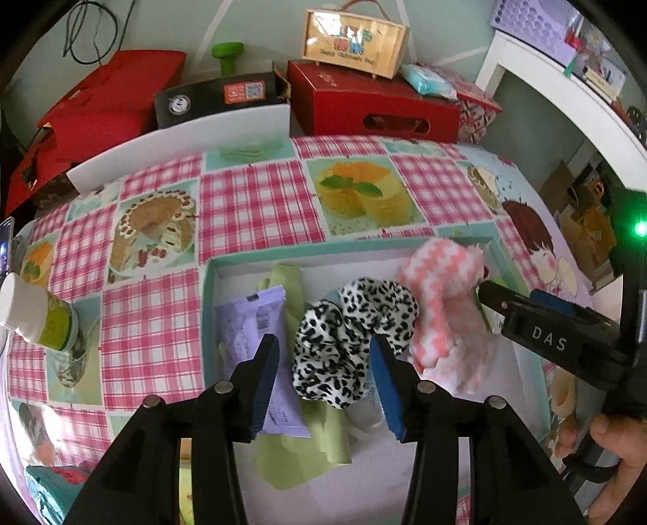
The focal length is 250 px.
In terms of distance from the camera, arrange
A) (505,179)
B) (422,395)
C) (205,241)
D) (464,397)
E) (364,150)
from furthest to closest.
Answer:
(505,179), (364,150), (205,241), (464,397), (422,395)

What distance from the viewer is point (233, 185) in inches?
9.89

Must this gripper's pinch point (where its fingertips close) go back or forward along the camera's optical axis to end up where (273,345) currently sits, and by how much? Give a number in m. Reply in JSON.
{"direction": "back", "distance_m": 0.025}

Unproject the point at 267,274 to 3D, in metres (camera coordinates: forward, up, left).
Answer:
(0.208, 0.003, 0.047)

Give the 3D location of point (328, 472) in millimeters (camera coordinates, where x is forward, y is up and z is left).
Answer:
(143, -144, -5)

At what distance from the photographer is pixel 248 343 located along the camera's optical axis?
0.160 meters

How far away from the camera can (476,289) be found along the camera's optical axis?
0.616 ft

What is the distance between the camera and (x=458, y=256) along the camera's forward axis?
180 millimetres

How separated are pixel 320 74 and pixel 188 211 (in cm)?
36.8

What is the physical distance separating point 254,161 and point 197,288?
6.62 inches

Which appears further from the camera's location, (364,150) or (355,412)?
(364,150)

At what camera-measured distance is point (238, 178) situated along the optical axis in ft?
0.838

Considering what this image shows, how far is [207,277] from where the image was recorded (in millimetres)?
174

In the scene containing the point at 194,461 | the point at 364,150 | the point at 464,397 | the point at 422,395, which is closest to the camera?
the point at 194,461

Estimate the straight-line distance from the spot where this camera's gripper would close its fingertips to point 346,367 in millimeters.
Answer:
29

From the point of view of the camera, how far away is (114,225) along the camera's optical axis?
0.703 ft

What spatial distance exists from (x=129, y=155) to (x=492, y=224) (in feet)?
1.768

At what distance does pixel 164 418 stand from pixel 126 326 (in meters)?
0.177

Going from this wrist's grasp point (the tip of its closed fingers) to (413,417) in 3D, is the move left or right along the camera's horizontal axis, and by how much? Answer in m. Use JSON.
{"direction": "right", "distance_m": 0.029}

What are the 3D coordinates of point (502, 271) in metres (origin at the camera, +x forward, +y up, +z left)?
(0.219, 0.007, -0.195)

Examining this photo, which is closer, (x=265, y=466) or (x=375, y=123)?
(x=265, y=466)

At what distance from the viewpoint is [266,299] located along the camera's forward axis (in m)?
0.167

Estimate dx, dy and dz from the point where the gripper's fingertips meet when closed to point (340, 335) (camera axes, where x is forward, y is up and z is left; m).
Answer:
(0.019, 0.000, -0.011)

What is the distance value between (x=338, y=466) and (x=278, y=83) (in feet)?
1.490

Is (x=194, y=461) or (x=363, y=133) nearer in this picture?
(x=194, y=461)

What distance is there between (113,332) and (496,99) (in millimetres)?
1141

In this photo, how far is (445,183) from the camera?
296 millimetres
